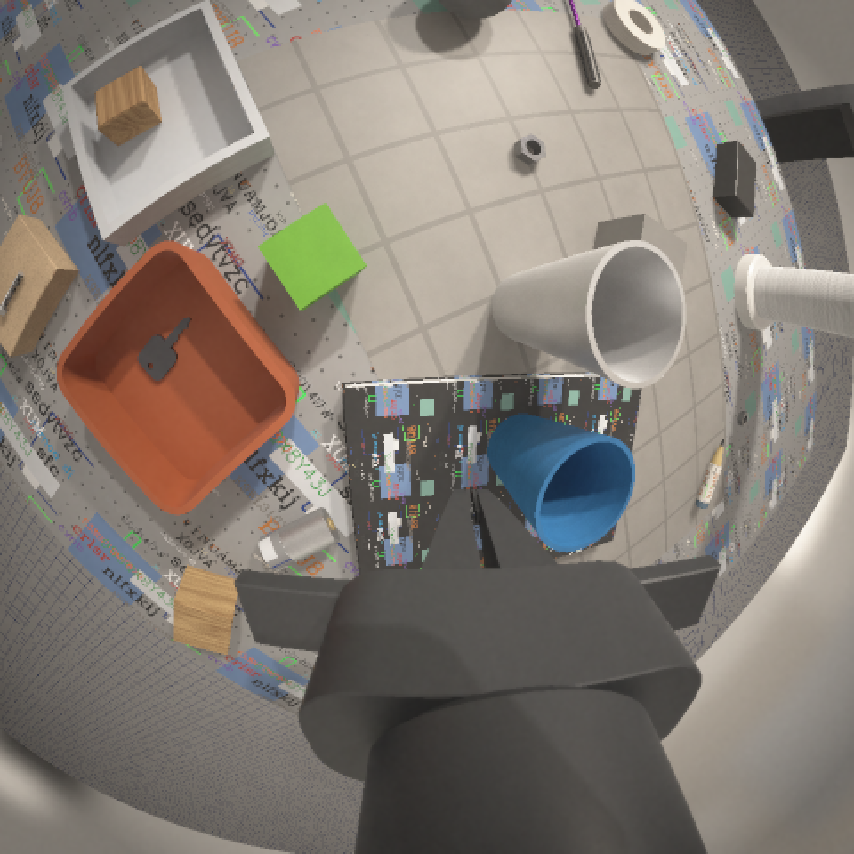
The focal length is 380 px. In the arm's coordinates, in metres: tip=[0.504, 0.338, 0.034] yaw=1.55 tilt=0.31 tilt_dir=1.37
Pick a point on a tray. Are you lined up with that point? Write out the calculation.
Tray: pixel (193, 394)
Going straight down, the gripper lands at: (407, 418)
Error right in the image ≈ -0.133 m
Error up in the image ≈ 0.025 m
Image right, in the arm's axes = (cos(yaw), sin(yaw)) = (cos(1.55), sin(1.55)) = (0.021, 1.000)
Image up, in the arm's axes = (-sin(yaw), cos(yaw)) = (-1.000, 0.021)
Move = error right × image right + error up × image up = -0.133 × (0.021, 1.000) + 0.025 × (-1.000, 0.021) = (-0.028, -0.132) m
New position = tip + move = (0.504, 0.338) + (-0.028, -0.132) = (0.476, 0.206) m
Distance to move = √((-0.028)² + (-0.132)²) = 0.135 m
Lined up (within 0.02 m)? 0.135 ≥ 0.02, so no
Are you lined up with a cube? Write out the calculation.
Cube: pixel (312, 257)
Going straight down, the gripper lands at: (407, 418)
Error right in the image ≈ -0.051 m
Error up in the image ≈ 0.094 m
Image right, in the arm's axes = (cos(yaw), sin(yaw)) = (cos(1.55), sin(1.55)) = (0.021, 1.000)
Image up, in the arm's axes = (-sin(yaw), cos(yaw)) = (-1.000, 0.021)
Move = error right × image right + error up × image up = -0.051 × (0.021, 1.000) + 0.094 × (-1.000, 0.021) = (-0.095, -0.049) m
New position = tip + move = (0.504, 0.338) + (-0.095, -0.049) = (0.409, 0.289) m
Distance to move = √((-0.095)² + (-0.049)²) = 0.107 m
Lined up (within 0.02 m)? 0.107 ≥ 0.02, so no
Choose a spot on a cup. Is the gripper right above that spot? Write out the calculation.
Cup: pixel (573, 490)
Going straight down, the gripper lands at: (407, 418)
Error right in the image ≈ 0.096 m
Error up in the image ≈ -0.045 m
Image right, in the arm's axes = (cos(yaw), sin(yaw)) = (cos(1.55), sin(1.55)) = (0.021, 1.000)
Image up, in the arm's axes = (-sin(yaw), cos(yaw)) = (-1.000, 0.021)
Move = error right × image right + error up × image up = 0.096 × (0.021, 1.000) + (-0.045) × (-1.000, 0.021) = (0.047, 0.095) m
New position = tip + move = (0.504, 0.338) + (0.047, 0.095) = (0.551, 0.433) m
Distance to move = √(0.047² + 0.095²) = 0.106 m
Lined up (within 0.02 m)? 0.106 ≥ 0.02, so no
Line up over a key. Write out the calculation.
Key: pixel (162, 353)
Going straight down, the gripper lands at: (407, 418)
Error right in the image ≈ -0.148 m
Error up in the image ≈ 0.053 m
Image right, in the arm's axes = (cos(yaw), sin(yaw)) = (cos(1.55), sin(1.55)) = (0.021, 1.000)
Image up, in the arm's axes = (-sin(yaw), cos(yaw)) = (-1.000, 0.021)
Move = error right × image right + error up × image up = -0.148 × (0.021, 1.000) + 0.053 × (-1.000, 0.021) = (-0.056, -0.147) m
New position = tip + move = (0.504, 0.338) + (-0.056, -0.147) = (0.448, 0.191) m
Distance to move = √((-0.056)² + (-0.147)²) = 0.157 m
Lined up already (within 0.02 m)? 0.157 ≥ 0.02, so no
